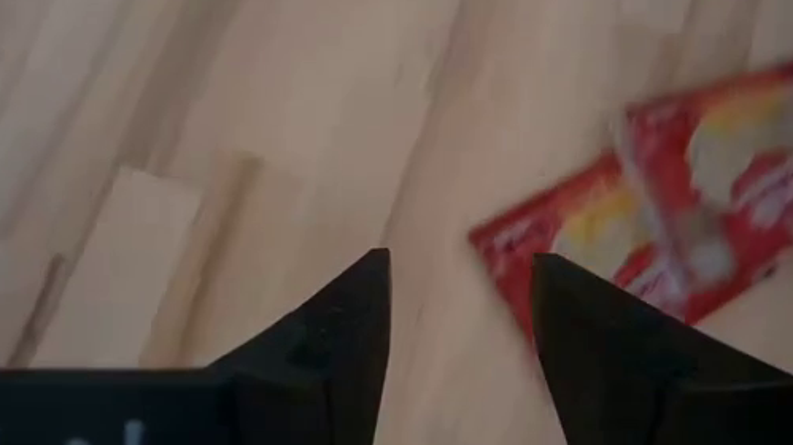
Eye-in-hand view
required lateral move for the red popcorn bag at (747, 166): right
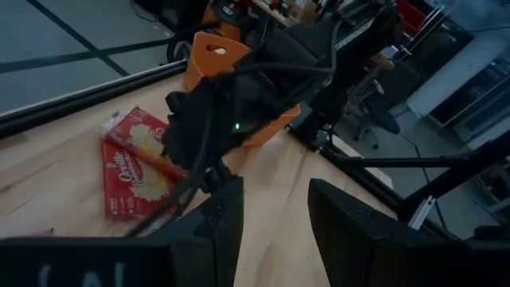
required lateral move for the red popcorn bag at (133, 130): left
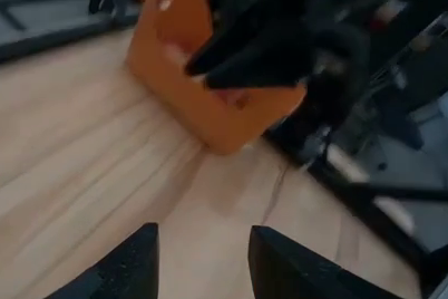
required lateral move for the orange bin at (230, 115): right
